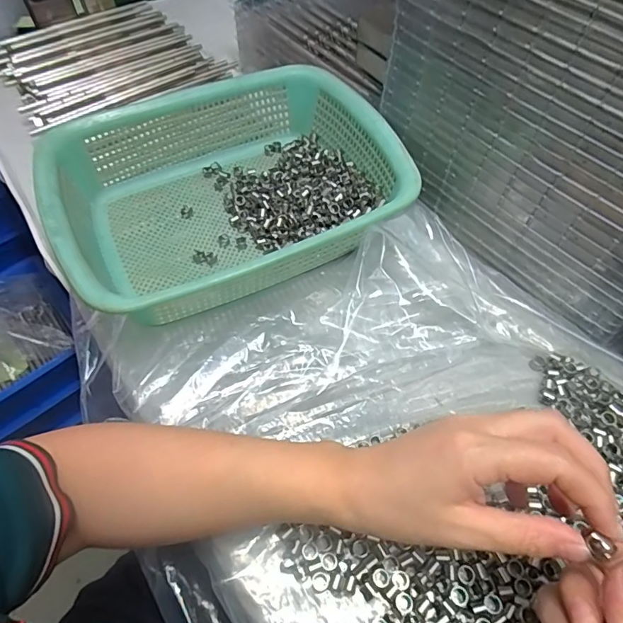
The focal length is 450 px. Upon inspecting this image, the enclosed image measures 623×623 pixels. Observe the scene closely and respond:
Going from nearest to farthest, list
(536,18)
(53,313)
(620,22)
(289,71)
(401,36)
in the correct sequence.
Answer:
1. (620,22)
2. (536,18)
3. (401,36)
4. (289,71)
5. (53,313)

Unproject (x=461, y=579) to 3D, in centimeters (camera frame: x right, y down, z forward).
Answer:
(9.1, 16.3, 27.6)

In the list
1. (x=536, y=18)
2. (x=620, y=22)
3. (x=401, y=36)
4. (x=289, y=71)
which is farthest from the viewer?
(x=289, y=71)

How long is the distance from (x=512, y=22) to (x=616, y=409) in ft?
0.897

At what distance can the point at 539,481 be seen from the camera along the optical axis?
7.97 inches

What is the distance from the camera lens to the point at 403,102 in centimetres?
40.2

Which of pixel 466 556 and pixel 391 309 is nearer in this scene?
pixel 466 556

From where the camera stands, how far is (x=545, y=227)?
34.7 centimetres

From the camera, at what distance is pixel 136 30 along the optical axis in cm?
63.3

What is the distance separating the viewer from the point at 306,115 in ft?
1.638

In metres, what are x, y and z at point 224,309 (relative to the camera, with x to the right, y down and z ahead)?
(-0.077, -0.002, 0.404)

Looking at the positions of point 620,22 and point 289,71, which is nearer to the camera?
point 620,22

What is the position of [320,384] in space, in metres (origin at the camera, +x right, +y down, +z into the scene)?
(0.007, 0.057, 0.354)

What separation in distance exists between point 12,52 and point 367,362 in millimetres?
645

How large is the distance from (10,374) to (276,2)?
0.793 meters

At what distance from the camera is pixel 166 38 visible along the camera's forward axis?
0.627m

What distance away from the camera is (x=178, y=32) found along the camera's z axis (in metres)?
0.631

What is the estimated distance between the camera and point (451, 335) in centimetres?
37.4

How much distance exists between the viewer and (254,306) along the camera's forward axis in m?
0.405

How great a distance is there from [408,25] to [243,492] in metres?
0.361

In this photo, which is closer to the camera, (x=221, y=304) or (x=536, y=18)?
(x=536, y=18)

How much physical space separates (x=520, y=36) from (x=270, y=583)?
0.379m

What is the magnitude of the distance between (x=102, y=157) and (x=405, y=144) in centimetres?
28.9
